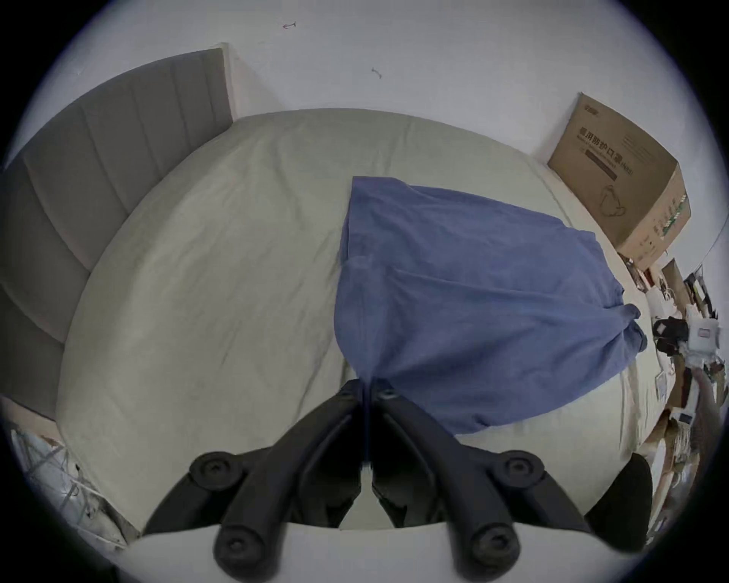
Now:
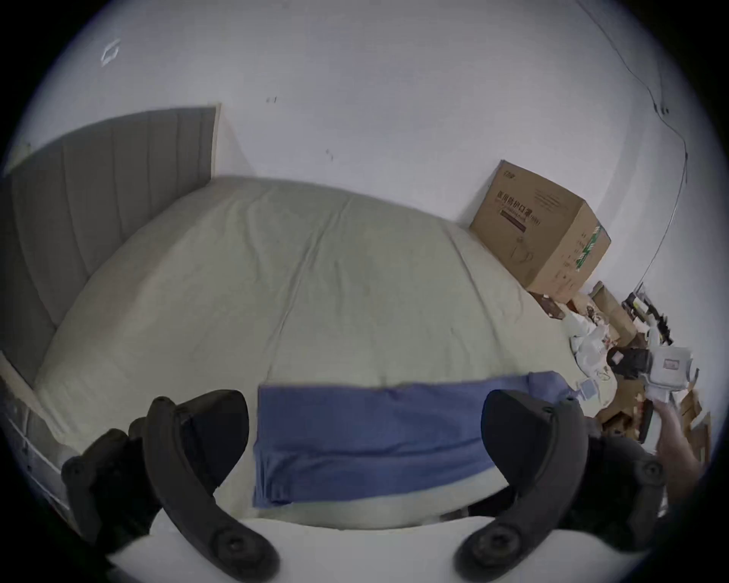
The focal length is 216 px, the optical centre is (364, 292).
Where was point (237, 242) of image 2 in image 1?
[264, 181]
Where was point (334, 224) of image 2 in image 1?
[401, 149]
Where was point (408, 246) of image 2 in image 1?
[500, 180]
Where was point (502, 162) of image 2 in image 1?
[581, 94]
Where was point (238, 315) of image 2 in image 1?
[268, 303]
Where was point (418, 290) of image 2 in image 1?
[532, 244]
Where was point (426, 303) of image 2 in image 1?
[545, 265]
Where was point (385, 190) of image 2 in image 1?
[451, 113]
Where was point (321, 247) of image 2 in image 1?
[391, 177]
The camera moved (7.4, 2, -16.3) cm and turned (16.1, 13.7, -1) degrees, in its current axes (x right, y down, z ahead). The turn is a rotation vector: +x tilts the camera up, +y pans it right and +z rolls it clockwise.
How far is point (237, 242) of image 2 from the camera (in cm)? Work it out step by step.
Match in image 1: (264, 181)
Lens distortion: too large to triangulate
Depth by eye ~ 46.1 cm
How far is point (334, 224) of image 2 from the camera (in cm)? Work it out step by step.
Match in image 1: (401, 149)
Lens distortion: too large to triangulate
Depth by eye ~ 66.5 cm
